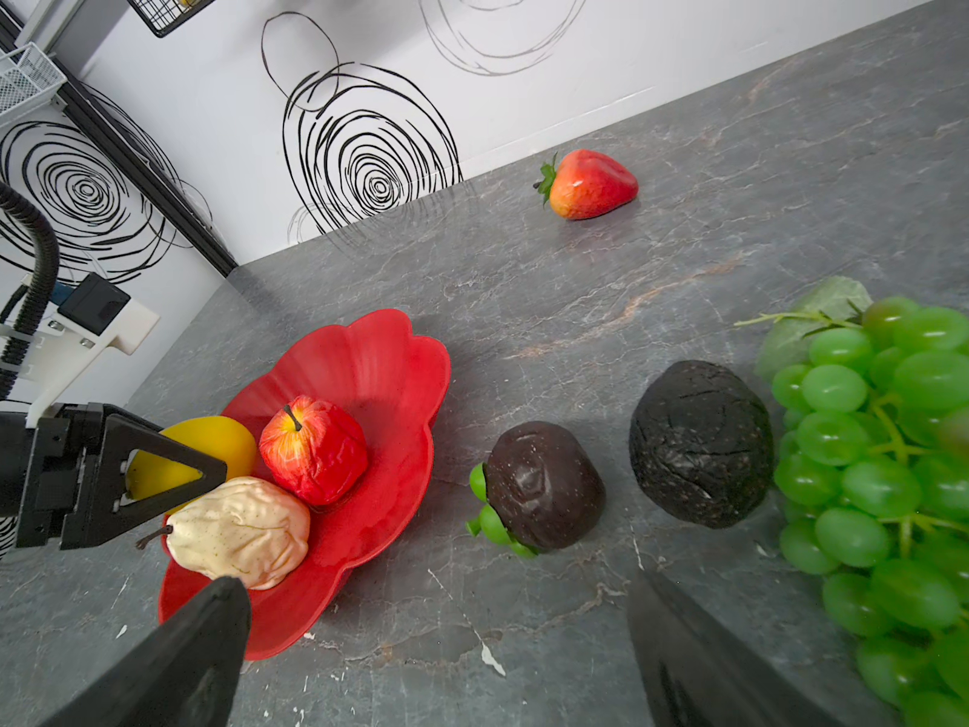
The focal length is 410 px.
Input: Say someone nudges the red apple straight away from the middle of the picture. Would it slide right or left?
Output: left
Input: If the image were mirrored left to right before planning, on which side, left or right, would the red apple appear?
Output: right
Input: If you ran np.flipud on the photo, which side would the yellow lemon appear on, right or left?
Output: left
